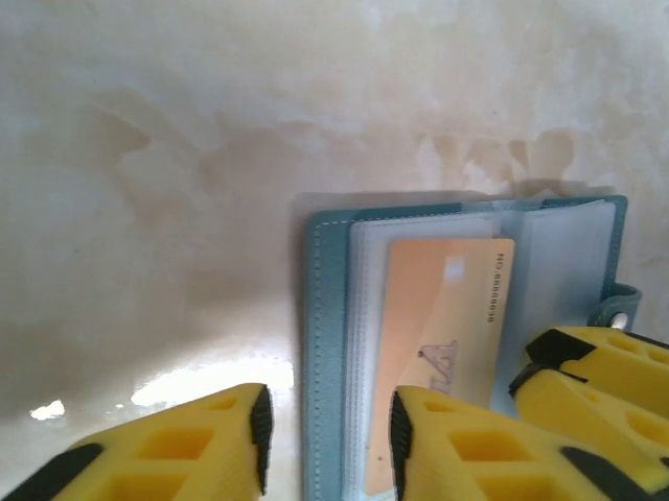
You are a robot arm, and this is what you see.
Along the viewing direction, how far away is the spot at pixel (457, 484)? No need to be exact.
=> 5 centimetres
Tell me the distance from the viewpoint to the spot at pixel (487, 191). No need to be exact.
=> 15 centimetres
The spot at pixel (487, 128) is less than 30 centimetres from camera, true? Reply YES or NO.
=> YES
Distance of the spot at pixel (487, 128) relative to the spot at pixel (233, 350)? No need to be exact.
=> 11 centimetres
